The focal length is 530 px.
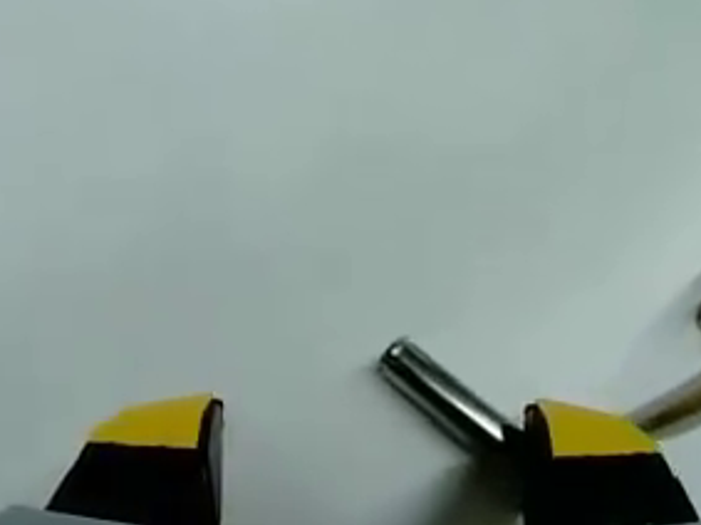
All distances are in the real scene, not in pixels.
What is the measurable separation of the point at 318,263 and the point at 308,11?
136 mm

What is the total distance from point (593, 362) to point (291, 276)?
9.6cm

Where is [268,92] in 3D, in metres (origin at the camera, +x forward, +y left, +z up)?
(0.194, 0.033, 0.065)

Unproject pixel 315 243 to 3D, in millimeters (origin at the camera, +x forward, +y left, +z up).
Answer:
(162, 11, 6)

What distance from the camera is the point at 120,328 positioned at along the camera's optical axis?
0.464ft

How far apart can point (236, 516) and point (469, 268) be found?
10.0cm

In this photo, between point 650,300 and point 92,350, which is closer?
point 92,350

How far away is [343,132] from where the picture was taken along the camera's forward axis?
187 mm

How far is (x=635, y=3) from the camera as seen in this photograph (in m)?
0.270

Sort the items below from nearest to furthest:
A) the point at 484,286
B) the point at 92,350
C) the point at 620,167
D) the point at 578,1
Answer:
1. the point at 92,350
2. the point at 484,286
3. the point at 620,167
4. the point at 578,1

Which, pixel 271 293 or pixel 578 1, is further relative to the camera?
pixel 578 1

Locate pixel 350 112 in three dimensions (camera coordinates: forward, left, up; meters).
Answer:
(0.192, 0.000, 0.056)

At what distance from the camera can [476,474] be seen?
13.0cm

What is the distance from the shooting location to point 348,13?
227 mm

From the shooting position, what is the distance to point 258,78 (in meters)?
0.198

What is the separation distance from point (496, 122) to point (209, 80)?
11.7 cm

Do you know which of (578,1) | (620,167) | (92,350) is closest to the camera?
(92,350)

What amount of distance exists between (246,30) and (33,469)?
0.631 feet

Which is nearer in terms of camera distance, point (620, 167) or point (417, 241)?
point (417, 241)

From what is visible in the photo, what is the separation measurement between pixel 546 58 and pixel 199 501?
0.759ft

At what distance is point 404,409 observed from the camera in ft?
0.452

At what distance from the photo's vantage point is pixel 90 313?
14.2 cm

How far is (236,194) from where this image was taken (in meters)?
0.169
